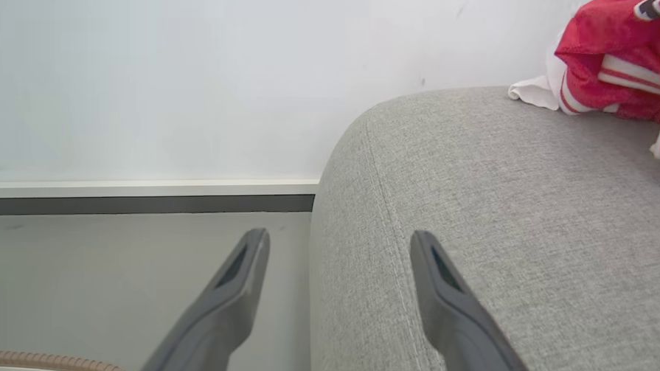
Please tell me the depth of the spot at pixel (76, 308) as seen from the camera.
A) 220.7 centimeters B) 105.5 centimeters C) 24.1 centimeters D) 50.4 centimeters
D) 50.4 centimeters

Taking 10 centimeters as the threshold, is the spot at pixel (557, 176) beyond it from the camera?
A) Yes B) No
A) Yes

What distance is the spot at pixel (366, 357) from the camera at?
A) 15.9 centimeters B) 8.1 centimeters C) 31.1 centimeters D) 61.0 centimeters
A) 15.9 centimeters

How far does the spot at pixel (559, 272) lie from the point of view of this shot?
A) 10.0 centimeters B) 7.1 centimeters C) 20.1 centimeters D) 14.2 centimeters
D) 14.2 centimeters

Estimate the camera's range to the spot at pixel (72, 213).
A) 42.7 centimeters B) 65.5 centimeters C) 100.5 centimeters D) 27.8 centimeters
B) 65.5 centimeters

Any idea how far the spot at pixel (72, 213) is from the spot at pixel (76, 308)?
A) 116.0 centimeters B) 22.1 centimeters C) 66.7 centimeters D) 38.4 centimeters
B) 22.1 centimeters

